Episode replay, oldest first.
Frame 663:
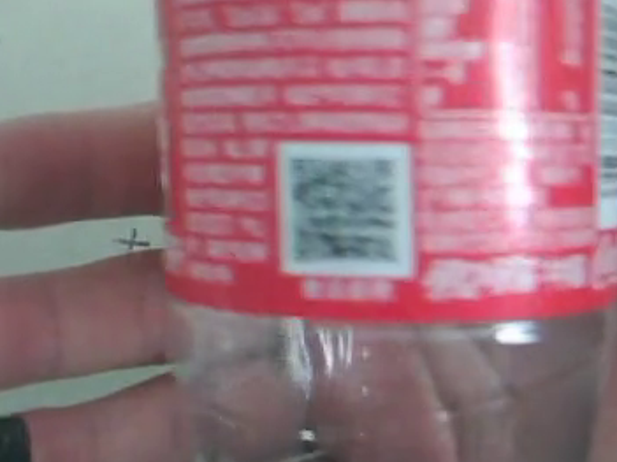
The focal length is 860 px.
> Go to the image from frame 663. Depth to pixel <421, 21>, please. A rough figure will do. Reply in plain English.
The camera is 9 cm from pixel <421, 21>.
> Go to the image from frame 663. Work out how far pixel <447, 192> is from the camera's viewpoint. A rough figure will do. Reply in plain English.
That's 9 cm.
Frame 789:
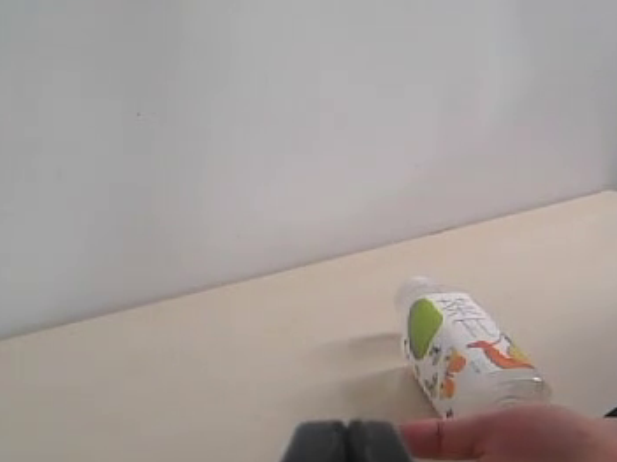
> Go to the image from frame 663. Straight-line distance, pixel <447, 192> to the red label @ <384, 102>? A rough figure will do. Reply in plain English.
1 cm
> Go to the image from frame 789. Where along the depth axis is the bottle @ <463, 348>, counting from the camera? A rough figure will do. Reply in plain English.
The bottle @ <463, 348> sits about 57 cm away.
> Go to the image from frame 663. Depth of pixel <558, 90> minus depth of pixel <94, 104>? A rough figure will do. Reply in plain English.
About -15 cm.
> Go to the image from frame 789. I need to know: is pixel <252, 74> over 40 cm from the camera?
yes
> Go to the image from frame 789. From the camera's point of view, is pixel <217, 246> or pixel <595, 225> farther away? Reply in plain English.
Pixel <595, 225> lies farther out.
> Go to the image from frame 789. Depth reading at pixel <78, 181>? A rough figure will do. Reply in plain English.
Roughly 67 cm from the viewpoint.
